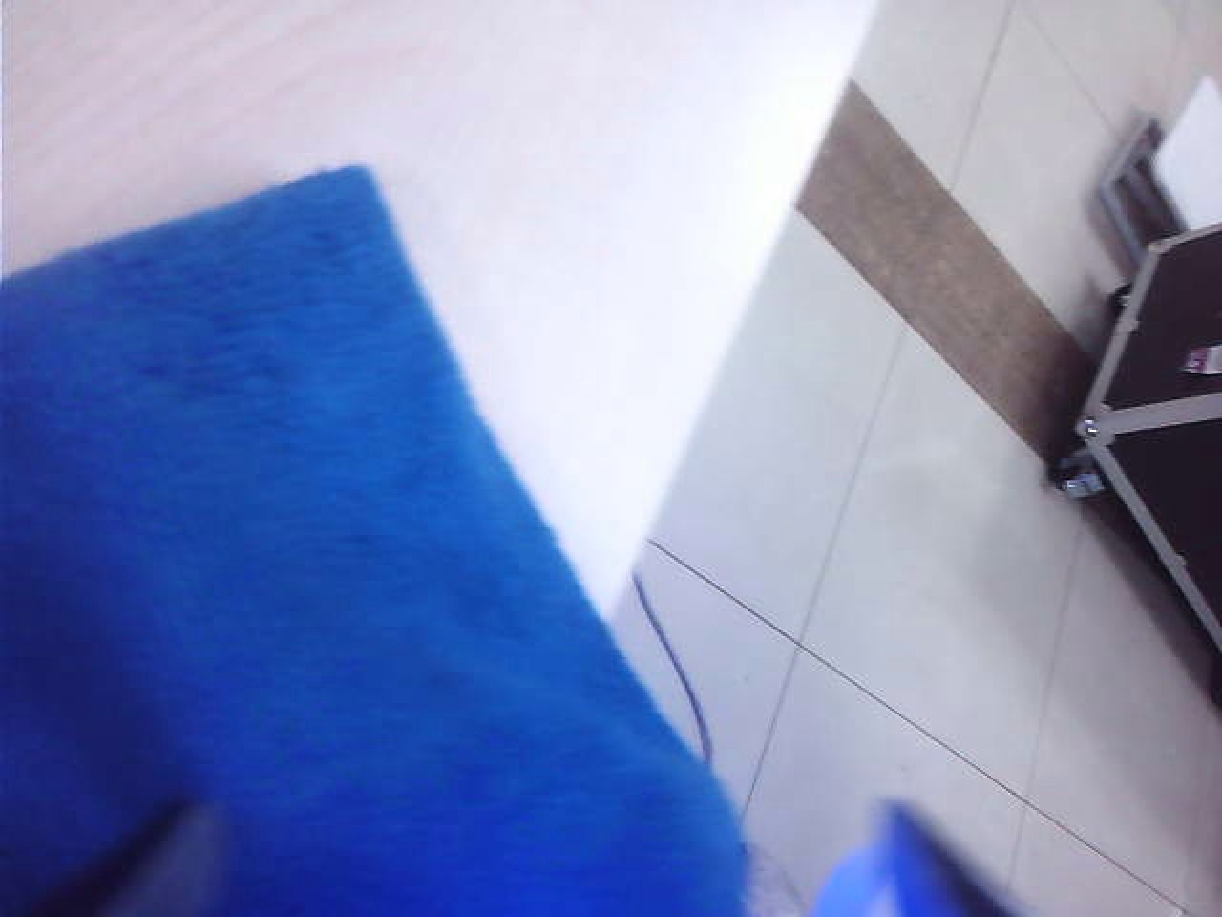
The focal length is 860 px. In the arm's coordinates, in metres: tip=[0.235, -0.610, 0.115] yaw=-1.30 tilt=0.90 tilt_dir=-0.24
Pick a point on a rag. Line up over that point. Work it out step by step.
Rag: pixel (289, 612)
Where the gripper would land: (379, 760)
Error right in the picture ≈ -0.016 m
Error up in the picture ≈ 0.023 m
Picture right, in the arm's axes = (cos(yaw), sin(yaw)) = (cos(-1.30), sin(-1.30)) = (0.267, -0.964)
Picture up, in the arm's axes = (-sin(yaw), cos(yaw)) = (0.964, 0.267)
Move = error right * picture right + error up * picture up = -0.016 * (0.267, -0.964) + 0.023 * (0.964, 0.267) = (0.018, 0.022) m
Target = tip + move = (0.235, -0.610) + (0.018, 0.022) = (0.253, -0.588) m
Length of the move = sqrt(0.018^2 + 0.022^2) = 0.028 m
Lined up before moving (within 0.02 m)? 0.028 >= 0.02, so no
